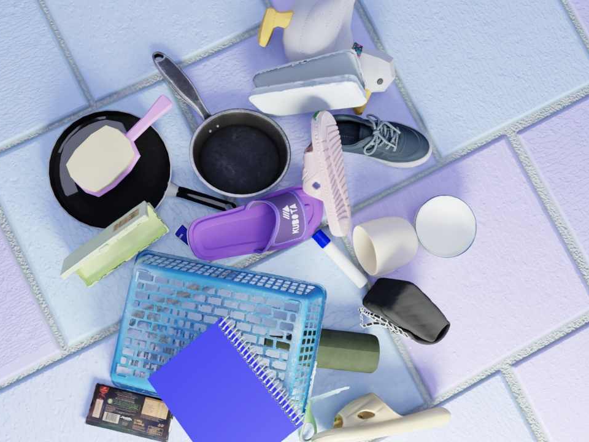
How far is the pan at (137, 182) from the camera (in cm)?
105.5
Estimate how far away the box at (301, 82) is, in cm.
102.0
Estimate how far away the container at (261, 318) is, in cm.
97.6
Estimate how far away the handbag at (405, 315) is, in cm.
100.7
